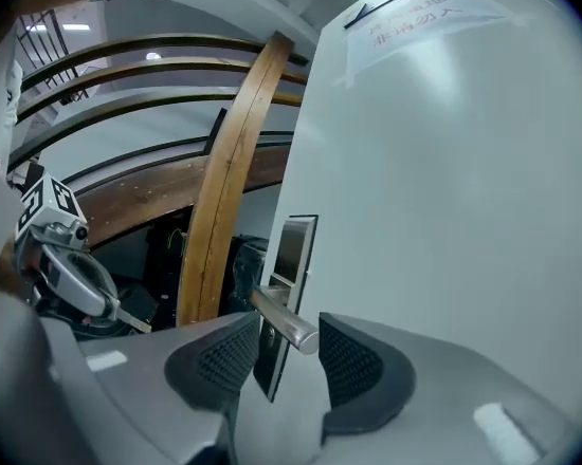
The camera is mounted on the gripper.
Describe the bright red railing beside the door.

The railing beside the door is brown wood, not bright red.

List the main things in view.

door, metal handle, lock plate, paper sign, wooden railing, gripper fingers, device with black-and-white markers

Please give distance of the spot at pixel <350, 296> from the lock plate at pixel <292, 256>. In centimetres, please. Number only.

10.8

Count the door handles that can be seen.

There is one door handle.

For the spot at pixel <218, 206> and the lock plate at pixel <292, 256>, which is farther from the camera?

spot at pixel <218, 206>

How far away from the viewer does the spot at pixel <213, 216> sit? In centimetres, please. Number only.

54.8

